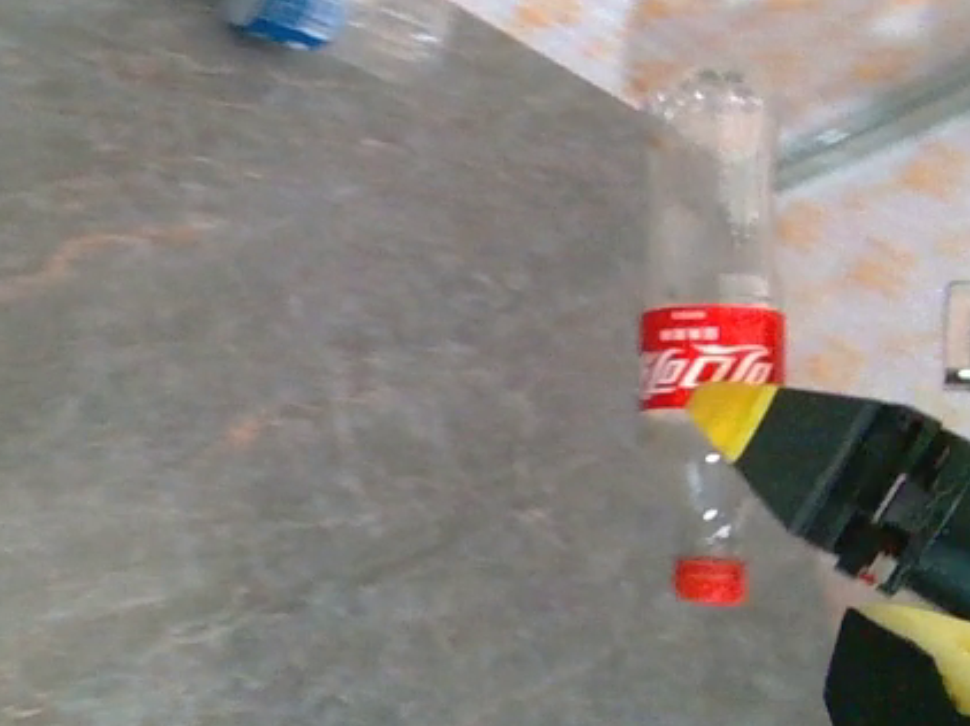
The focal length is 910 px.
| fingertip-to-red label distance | 0.323 metres. |
